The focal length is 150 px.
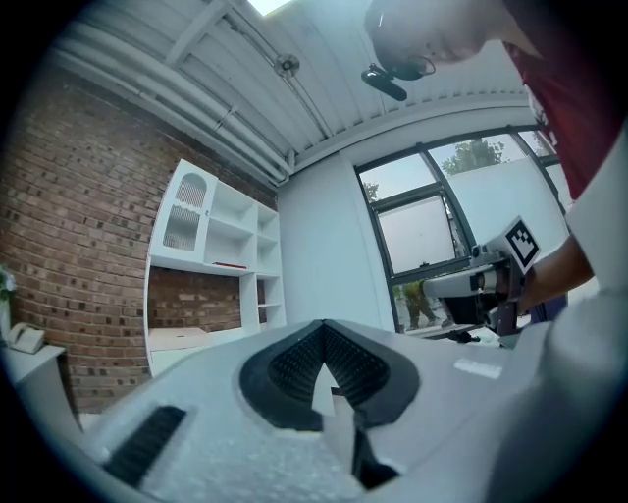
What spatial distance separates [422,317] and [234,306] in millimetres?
1965

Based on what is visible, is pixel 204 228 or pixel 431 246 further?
pixel 431 246

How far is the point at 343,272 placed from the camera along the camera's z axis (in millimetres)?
1526

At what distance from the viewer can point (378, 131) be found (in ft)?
5.276

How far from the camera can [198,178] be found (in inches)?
35.35

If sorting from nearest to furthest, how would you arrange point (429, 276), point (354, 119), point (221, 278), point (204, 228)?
point (204, 228), point (221, 278), point (429, 276), point (354, 119)

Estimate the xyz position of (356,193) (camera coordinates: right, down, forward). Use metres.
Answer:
(0.510, -0.683, 1.710)

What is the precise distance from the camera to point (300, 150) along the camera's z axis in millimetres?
2138

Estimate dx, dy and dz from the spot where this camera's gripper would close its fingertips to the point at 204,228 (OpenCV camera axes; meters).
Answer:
(-0.760, -0.194, 0.763)

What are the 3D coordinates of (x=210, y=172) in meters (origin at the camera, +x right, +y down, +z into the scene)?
(-1.182, -0.869, 1.368)

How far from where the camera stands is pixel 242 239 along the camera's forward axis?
1.359 metres

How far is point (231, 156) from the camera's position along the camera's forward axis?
1.605m

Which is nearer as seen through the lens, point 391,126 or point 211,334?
point 211,334

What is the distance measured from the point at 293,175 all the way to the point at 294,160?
0.243 m

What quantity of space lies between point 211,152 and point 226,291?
64.67 inches

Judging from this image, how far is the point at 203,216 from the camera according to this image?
88.4 centimetres

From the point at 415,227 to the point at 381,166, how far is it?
1.038 meters

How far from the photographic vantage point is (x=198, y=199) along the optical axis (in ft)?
2.907

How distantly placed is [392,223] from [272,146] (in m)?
2.068

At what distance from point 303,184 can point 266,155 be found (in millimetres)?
685

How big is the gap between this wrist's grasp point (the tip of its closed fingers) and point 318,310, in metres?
1.532

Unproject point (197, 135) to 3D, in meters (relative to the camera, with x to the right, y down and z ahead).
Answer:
(-1.345, -1.311, 1.180)

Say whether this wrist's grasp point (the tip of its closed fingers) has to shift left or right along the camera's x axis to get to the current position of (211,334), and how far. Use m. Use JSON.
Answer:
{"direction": "left", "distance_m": 0.789}

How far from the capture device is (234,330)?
106.5 cm

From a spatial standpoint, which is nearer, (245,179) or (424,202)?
(424,202)

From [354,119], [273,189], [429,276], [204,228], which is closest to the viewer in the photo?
[204,228]

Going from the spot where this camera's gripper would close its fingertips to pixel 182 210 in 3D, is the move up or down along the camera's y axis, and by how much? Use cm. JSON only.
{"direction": "up", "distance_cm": 30.4}
